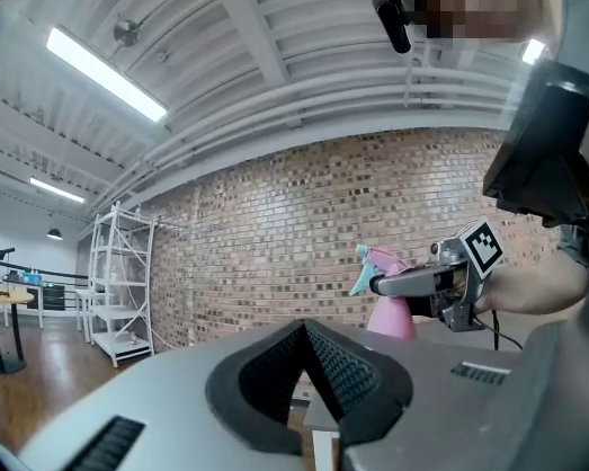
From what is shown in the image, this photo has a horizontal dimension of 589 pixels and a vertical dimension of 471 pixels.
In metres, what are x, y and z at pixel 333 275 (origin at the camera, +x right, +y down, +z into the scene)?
(0.298, 0.308, 1.257)

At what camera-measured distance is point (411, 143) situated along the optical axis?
123.2 cm

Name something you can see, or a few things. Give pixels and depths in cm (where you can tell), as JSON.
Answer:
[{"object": "white shelf rack", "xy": [117, 282]}, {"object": "bottle", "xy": [393, 313], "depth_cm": 18.9}]

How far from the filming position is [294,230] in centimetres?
143.3

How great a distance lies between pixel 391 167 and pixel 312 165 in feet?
2.333

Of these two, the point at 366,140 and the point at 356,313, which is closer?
the point at 356,313

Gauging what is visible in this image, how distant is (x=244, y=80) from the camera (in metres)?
1.339

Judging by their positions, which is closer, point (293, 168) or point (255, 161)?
point (293, 168)

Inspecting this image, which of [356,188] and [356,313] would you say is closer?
[356,313]

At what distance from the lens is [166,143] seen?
1596 millimetres

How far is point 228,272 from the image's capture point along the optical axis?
61.89 inches

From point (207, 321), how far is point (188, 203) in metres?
1.425

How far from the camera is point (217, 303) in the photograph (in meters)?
1.547

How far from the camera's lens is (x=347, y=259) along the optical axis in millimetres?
1246

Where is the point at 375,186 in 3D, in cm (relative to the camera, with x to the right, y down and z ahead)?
(66.7, -40.5, 127.7)

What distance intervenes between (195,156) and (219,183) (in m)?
0.832

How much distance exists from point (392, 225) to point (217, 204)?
173.1 centimetres

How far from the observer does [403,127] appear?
1277 millimetres
